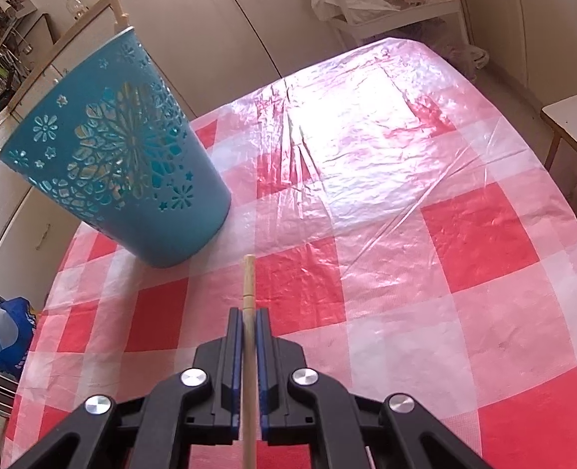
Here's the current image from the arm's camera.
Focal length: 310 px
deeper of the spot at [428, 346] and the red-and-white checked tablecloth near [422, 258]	The red-and-white checked tablecloth near [422, 258]
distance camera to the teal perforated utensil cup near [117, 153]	15.6 centimeters
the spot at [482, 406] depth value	9.6 centimeters
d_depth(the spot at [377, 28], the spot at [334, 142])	39.1 centimeters
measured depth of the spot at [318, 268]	17.9 centimeters
